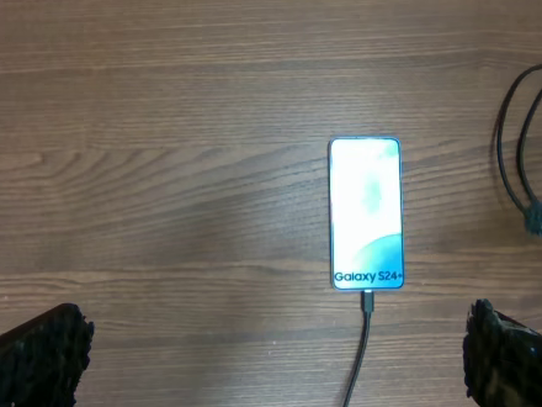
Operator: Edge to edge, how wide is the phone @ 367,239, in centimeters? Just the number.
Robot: 7
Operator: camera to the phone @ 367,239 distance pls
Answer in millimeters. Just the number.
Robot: 413
